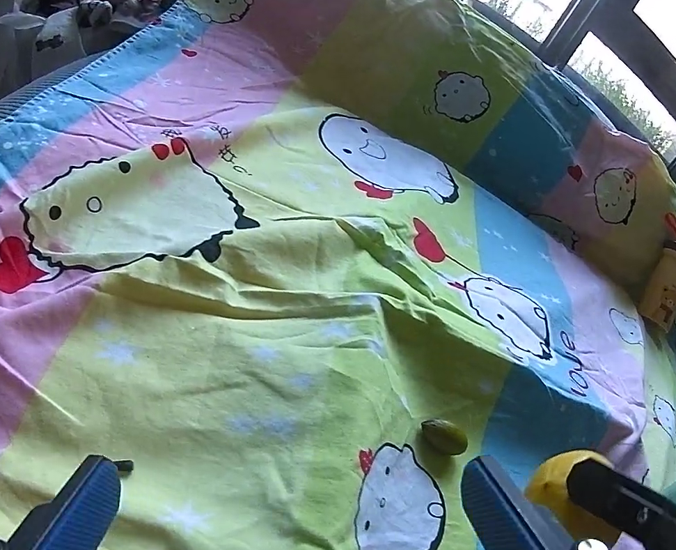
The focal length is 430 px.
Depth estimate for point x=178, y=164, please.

276 millimeters

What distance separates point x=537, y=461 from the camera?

252 millimeters

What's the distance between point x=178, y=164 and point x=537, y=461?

320 millimeters

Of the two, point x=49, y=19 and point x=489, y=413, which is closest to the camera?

Point x=489, y=413

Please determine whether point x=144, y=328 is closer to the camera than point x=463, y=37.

Yep

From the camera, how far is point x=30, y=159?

218 millimeters

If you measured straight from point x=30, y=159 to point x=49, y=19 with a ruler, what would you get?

350 millimeters

